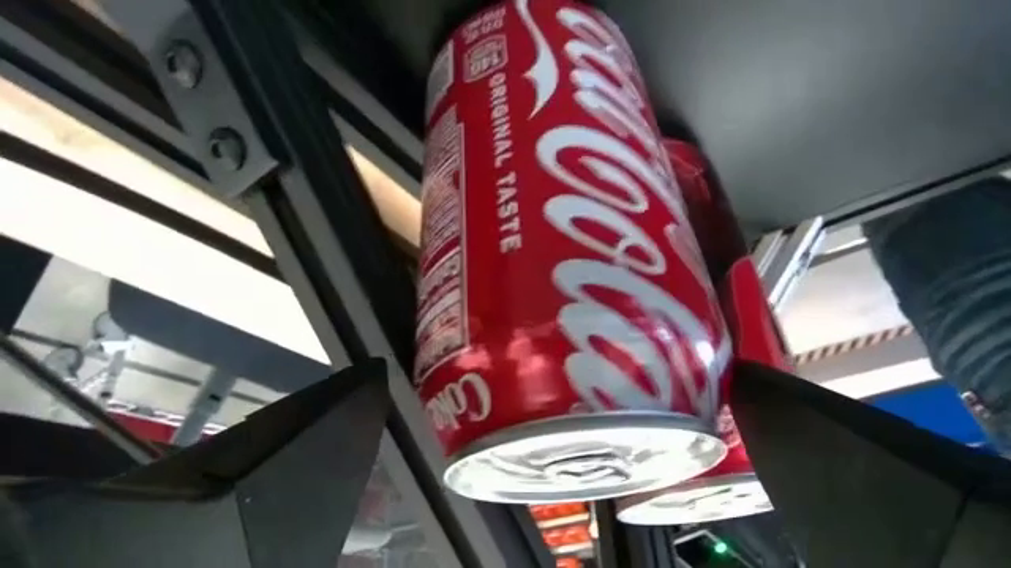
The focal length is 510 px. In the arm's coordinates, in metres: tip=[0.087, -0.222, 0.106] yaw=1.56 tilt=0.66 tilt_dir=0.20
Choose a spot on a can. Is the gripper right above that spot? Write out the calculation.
Can: pixel (574, 338)
Where the gripper would land: (556, 380)
Error right in the picture ≈ 0.001 m
Error up in the picture ≈ 0.023 m
Picture right, in the arm's axes = (cos(yaw), sin(yaw)) = (cos(1.56), sin(1.56)) = (0.011, 1.000)
Picture up, in the arm's axes = (-sin(yaw), cos(yaw)) = (-1.000, 0.011)
Move = error right × picture right + error up × picture up = 0.001 × (0.011, 1.000) + 0.023 × (-1.000, 0.011) = (-0.023, 0.001) m
Goal = tip + move = (0.087, -0.222) + (-0.023, 0.001) = (0.064, -0.221) m
Length of the move = √((-0.023)² + 0.001²) = 0.023 m
Lined up (within 0.02 m)? 0.023 ≥ 0.02, so no
